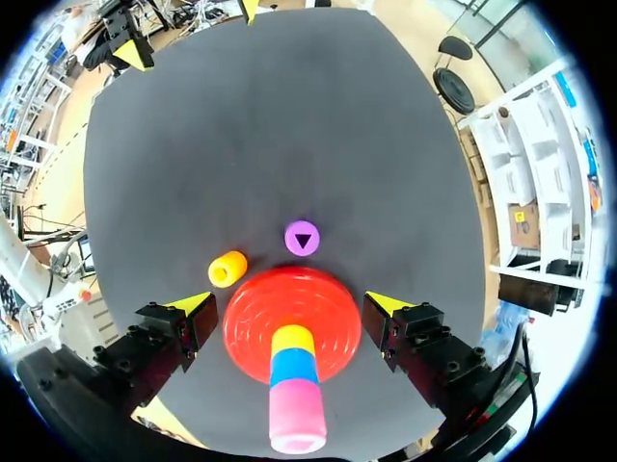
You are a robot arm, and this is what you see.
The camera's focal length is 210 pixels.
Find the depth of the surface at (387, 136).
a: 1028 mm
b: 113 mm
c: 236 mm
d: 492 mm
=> c
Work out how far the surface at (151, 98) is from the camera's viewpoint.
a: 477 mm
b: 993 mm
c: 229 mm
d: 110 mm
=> c
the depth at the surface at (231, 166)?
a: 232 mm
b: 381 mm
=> a
